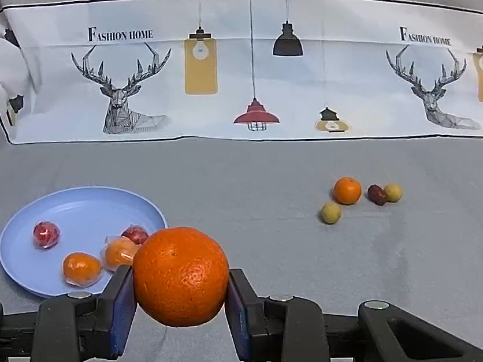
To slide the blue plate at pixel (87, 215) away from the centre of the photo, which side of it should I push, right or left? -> right
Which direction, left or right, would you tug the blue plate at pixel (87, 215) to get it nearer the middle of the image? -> right
